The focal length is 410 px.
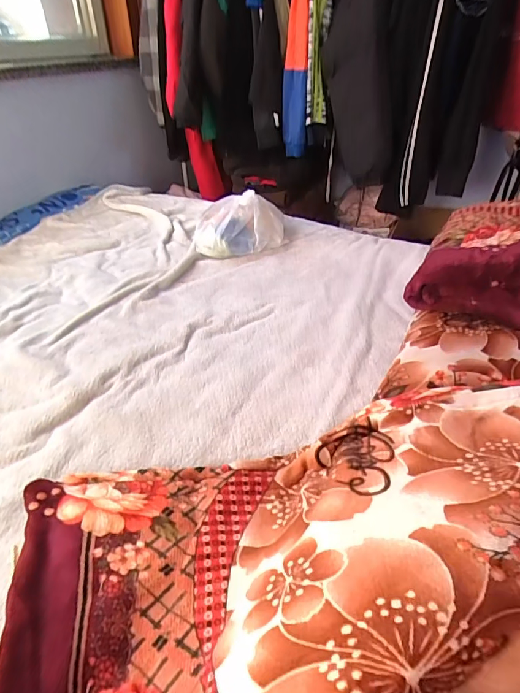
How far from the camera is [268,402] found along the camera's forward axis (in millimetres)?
657

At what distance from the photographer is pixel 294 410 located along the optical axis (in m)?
0.65

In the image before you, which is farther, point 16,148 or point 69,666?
point 16,148

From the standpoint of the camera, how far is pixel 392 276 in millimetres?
962

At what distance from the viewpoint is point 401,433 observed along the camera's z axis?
48.1cm

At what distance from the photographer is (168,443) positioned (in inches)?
23.69

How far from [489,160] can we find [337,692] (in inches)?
62.14

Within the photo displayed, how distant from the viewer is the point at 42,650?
383 mm

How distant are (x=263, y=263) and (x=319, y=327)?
27.0 cm

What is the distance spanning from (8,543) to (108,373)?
11.22 inches

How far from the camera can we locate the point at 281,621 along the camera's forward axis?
322mm

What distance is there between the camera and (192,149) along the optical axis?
1415 mm

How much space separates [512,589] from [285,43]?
126.3cm

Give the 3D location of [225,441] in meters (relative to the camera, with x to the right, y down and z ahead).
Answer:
(-0.050, 0.139, 0.604)

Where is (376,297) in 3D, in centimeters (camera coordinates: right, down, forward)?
(25.0, -10.4, 88.6)

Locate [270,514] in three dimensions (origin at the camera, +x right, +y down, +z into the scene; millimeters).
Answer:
(13, 203, 500)

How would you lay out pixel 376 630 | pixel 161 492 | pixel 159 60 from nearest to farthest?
pixel 376 630 < pixel 161 492 < pixel 159 60

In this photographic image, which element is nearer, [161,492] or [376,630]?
[376,630]

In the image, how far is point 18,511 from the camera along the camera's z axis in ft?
1.71

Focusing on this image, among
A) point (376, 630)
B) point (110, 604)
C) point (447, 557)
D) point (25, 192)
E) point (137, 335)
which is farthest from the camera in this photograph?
point (25, 192)

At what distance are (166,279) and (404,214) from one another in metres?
0.93

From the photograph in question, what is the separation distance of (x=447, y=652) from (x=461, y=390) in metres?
0.32

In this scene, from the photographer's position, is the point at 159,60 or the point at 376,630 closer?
the point at 376,630
